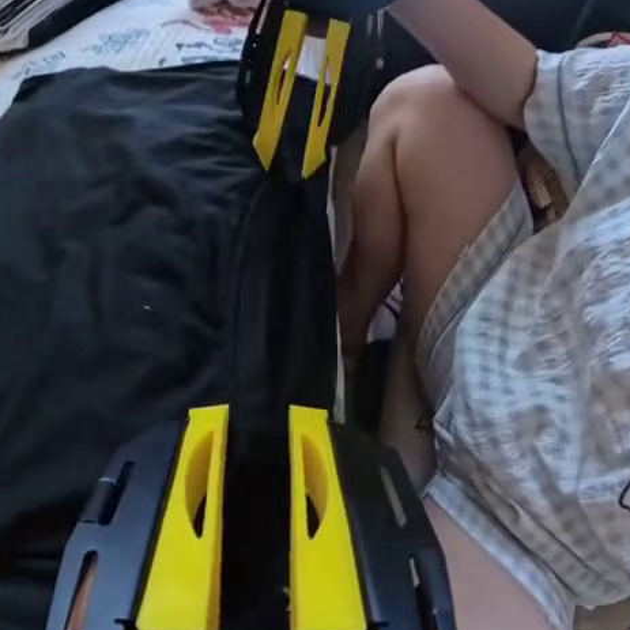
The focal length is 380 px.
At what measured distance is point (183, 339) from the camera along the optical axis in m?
0.220

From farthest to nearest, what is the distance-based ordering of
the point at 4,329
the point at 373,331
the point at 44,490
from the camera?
the point at 373,331 > the point at 4,329 > the point at 44,490

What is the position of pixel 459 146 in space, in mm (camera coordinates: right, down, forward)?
(170, -201, 422)

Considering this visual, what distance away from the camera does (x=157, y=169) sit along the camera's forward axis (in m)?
0.288

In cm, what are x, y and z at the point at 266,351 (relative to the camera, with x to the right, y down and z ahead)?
(-3.0, 2.2, 23.3)

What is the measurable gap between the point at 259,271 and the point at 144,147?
0.543 ft

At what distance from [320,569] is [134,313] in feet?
0.663

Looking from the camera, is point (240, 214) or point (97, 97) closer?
point (240, 214)

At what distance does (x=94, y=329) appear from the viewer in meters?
0.211

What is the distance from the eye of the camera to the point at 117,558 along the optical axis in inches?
2.27

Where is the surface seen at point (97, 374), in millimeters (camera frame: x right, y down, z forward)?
(-127, 31, 197)

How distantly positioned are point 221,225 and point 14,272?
0.519 ft

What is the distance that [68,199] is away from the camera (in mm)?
265

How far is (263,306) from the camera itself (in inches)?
9.72

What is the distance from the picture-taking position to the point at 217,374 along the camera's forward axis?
0.216m

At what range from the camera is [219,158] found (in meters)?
0.305

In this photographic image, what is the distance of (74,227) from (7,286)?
0.066m

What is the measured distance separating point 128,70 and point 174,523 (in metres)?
0.502

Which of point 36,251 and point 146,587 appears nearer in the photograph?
point 146,587

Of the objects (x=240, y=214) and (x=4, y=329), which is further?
(x=240, y=214)

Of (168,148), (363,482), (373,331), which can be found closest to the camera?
(363,482)

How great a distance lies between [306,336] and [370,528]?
0.184 metres

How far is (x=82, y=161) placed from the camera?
0.289m
